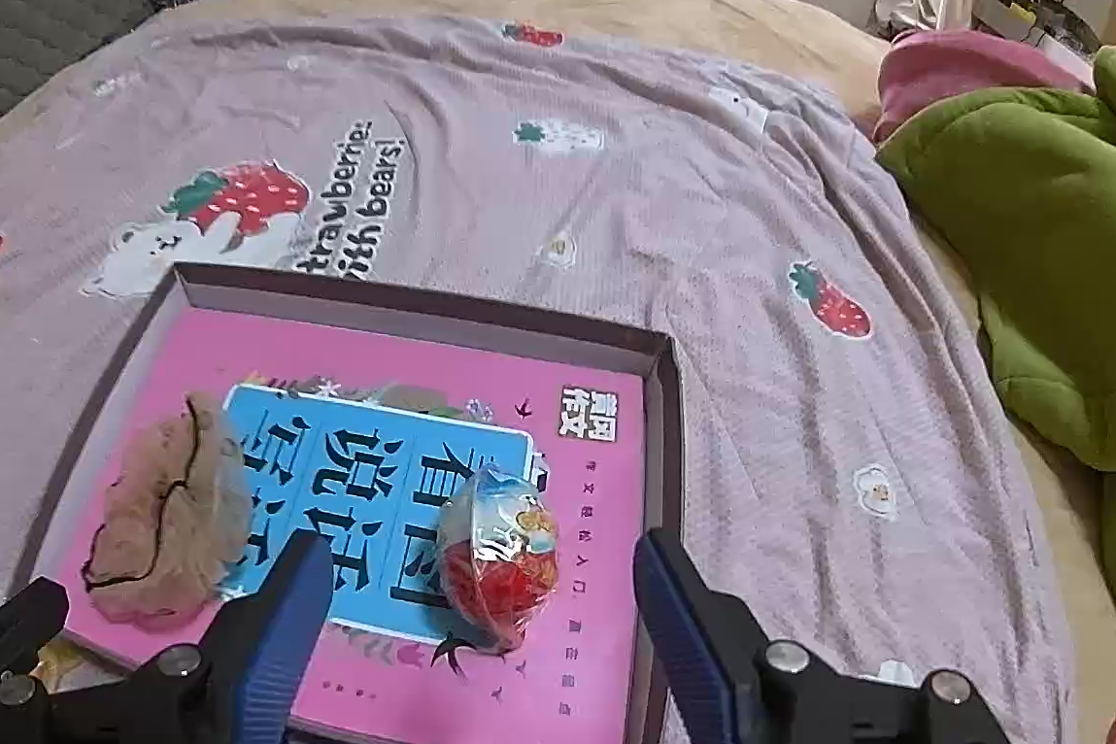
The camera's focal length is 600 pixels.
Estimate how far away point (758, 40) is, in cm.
77.3
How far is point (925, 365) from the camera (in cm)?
35.0
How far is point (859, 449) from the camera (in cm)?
31.0
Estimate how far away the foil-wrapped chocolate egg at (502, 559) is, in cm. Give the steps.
True size ≈ 4.6 cm
Edge pixels: (440, 561), (556, 558)
Size in pixels = √((556 - 440)² + (561 - 558)²) = 116 px
Depth = focal length · true size / size in pixels = 600 · 4.6 / 116 = 23.8 cm
